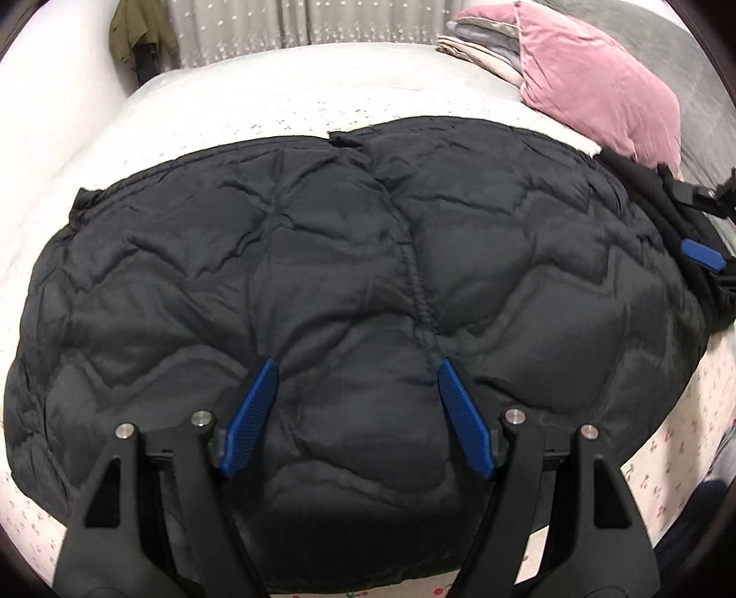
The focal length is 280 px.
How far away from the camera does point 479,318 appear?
0.12m

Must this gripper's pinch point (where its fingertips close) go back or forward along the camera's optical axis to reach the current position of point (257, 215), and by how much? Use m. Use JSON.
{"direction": "forward", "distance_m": 0.027}

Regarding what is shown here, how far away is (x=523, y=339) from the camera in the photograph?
0.346 feet

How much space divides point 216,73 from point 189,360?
110.8 centimetres

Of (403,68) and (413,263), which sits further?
(403,68)

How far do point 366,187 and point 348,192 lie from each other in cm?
1.3

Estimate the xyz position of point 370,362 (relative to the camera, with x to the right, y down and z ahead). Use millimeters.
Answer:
(5, 27, 106)

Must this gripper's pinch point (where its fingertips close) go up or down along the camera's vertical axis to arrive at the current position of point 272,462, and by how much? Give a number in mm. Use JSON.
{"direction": "down", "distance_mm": 25}

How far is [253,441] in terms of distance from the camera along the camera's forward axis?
0.240 feet

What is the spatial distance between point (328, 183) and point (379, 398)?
0.430 feet

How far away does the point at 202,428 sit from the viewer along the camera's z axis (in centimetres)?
6.3

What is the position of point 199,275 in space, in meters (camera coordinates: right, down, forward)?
(-0.081, -0.009, 0.131)

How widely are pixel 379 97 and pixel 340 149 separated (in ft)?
1.05

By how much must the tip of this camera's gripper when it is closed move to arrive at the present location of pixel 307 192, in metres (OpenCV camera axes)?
(-0.030, -0.096, 0.034)

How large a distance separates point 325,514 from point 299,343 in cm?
6.7

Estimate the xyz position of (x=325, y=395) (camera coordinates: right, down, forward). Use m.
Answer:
(-0.012, 0.038, 0.099)

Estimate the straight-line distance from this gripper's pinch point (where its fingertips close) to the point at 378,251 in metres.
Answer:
0.06

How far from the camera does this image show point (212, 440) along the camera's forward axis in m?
0.06

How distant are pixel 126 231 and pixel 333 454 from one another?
18.3cm

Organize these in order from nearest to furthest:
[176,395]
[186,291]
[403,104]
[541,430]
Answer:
[541,430] → [176,395] → [186,291] → [403,104]

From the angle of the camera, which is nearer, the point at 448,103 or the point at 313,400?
the point at 313,400

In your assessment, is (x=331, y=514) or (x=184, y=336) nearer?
(x=331, y=514)

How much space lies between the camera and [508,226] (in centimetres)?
13.6

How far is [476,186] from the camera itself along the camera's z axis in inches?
6.05

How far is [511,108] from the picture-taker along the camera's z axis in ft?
1.46

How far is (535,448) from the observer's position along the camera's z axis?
5.4 centimetres

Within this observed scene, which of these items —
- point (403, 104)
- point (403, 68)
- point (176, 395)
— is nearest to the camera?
point (176, 395)
